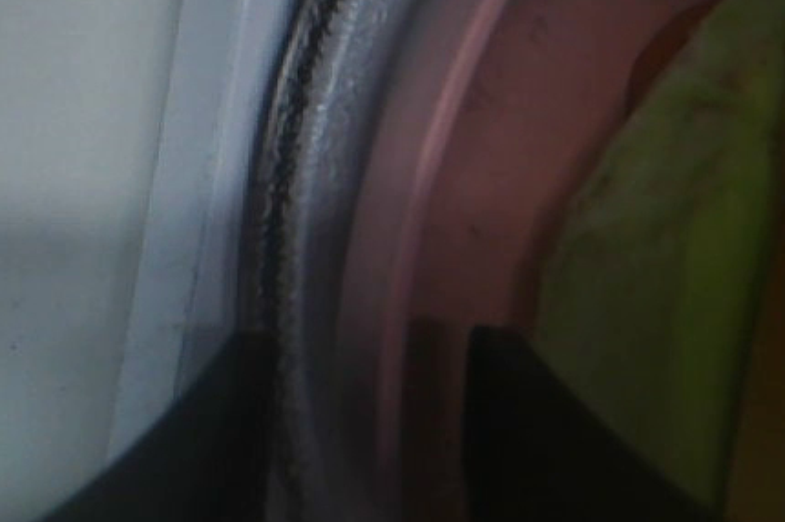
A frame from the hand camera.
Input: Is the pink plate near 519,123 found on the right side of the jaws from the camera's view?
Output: yes
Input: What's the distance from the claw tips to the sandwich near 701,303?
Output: 0.064 meters
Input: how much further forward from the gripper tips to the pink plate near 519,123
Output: 0.042 meters
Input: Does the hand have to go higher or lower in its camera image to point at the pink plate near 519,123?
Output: up
